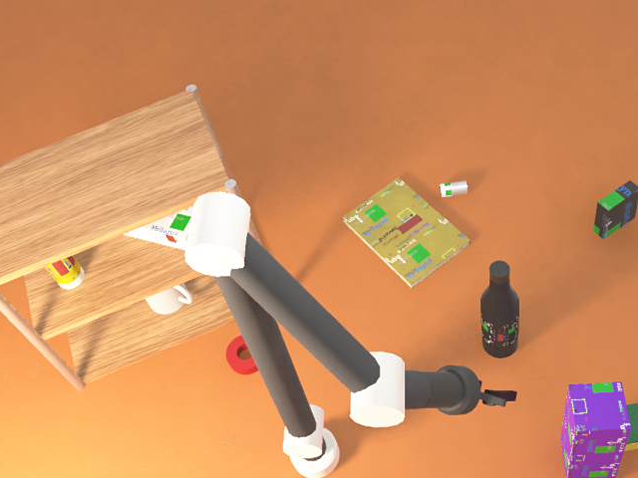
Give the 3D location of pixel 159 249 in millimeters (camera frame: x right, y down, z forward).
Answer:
(-272, 18, 1424)

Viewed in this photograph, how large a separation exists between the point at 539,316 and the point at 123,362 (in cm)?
74.2

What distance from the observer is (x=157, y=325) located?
154.0 cm

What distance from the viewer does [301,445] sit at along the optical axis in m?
1.234

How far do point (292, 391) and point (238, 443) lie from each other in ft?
1.062

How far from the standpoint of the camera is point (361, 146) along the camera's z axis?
1.720 m

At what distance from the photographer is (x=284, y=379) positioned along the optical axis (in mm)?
1082

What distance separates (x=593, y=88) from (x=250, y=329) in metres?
1.058

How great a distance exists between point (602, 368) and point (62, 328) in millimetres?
885

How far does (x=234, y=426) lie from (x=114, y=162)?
0.483 metres

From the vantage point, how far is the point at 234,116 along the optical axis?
1838mm

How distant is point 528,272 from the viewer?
1.479 metres

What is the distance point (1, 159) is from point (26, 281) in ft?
1.847

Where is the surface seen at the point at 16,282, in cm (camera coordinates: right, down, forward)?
(-60.8, 8.7, 167.8)

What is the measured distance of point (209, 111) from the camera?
1861 mm

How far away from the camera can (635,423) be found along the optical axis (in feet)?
4.123

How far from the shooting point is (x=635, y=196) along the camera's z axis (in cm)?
144.4

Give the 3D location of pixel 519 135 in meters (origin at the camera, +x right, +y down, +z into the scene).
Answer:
(0.401, -0.206, 1.661)
